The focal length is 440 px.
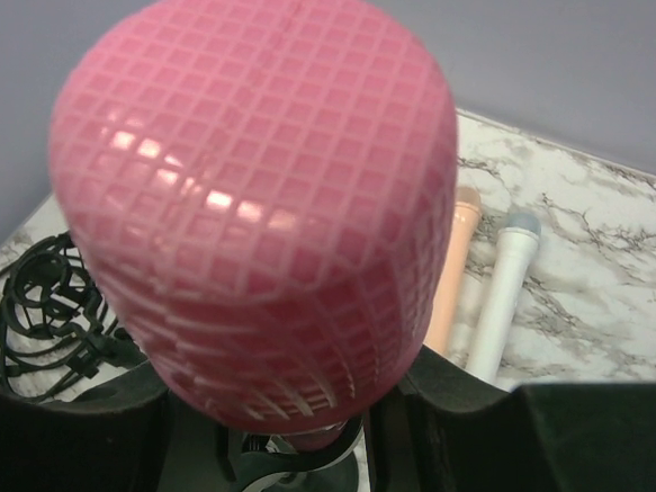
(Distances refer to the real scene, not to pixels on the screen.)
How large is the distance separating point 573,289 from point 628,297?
0.058 metres

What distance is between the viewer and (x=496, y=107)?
2.023 ft

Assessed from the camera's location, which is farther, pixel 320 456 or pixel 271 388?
pixel 320 456

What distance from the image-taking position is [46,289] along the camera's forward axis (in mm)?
592

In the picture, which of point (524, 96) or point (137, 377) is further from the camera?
point (524, 96)

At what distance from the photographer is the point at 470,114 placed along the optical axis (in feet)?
2.113

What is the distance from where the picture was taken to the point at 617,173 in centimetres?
56.9

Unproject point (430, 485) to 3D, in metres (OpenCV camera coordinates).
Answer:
(0.014, 0.033, 0.060)

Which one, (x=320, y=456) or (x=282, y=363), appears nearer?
(x=282, y=363)

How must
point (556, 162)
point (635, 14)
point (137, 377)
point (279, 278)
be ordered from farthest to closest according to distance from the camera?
point (556, 162) > point (635, 14) > point (137, 377) > point (279, 278)

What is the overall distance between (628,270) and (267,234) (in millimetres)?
580

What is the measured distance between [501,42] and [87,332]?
2.052 ft

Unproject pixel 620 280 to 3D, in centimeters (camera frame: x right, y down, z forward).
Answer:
(33.6, 4.0, 50.6)

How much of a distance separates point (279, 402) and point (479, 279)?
49.6 centimetres

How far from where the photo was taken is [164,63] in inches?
2.35

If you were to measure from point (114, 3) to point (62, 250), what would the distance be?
1.306ft

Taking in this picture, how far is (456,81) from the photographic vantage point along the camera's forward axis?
0.619 meters

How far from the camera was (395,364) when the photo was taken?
0.247 feet

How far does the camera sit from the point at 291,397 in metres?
0.069

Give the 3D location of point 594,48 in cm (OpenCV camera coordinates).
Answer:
(29.1, -21.5, 48.3)

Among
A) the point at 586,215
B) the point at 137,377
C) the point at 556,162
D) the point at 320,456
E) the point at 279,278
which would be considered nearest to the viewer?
the point at 279,278

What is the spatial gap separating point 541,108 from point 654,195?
17.5 cm

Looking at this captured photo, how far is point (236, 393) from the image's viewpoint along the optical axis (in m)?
0.066
